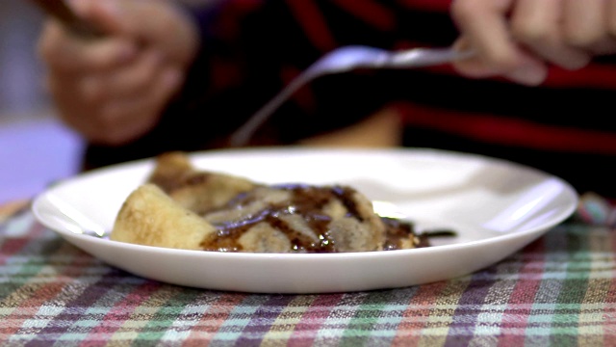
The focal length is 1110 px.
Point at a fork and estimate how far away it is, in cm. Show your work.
Position in the image: (346, 65)
Edge pixels: (231, 136), (470, 51)
Size in the image = √((470 - 231)² + (136 - 51)²) = 254 px
True size ≈ 13.9 cm
Distance from the camera = focal length × true size / size in the image = 1110 × 13.9 / 254 = 60.7 cm
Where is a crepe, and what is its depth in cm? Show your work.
Position in the image: (252, 216)
Edge pixels: (122, 204), (423, 242)
Size in the image = √((423 - 122)² + (242 - 204)²) = 303 px
True size ≈ 12.1 cm
Distance from the camera = focal length × true size / size in the image = 1110 × 12.1 / 303 = 44.3 cm
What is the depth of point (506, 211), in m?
0.506
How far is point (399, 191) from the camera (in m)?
0.550
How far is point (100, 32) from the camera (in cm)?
69.8
